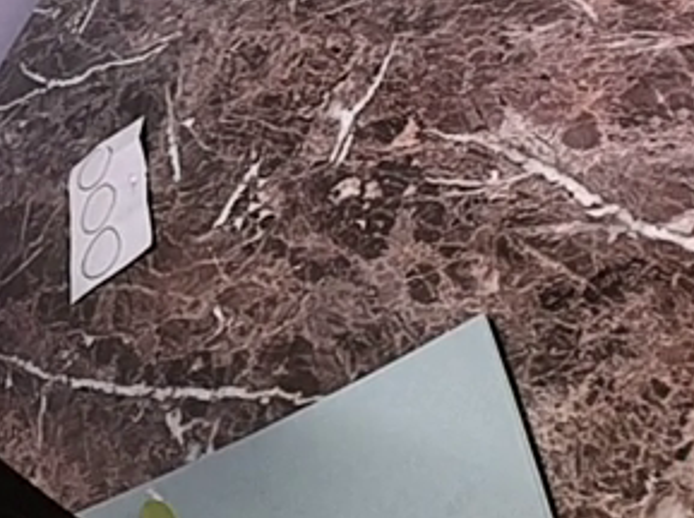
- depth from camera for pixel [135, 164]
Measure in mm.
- 478 mm.
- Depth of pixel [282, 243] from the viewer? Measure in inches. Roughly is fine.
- 15 in.
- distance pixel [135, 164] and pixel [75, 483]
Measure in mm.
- 196 mm.
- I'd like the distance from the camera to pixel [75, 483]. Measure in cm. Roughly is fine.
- 38 cm.
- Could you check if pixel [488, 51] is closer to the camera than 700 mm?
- Yes.
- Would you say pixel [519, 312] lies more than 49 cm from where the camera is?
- No.
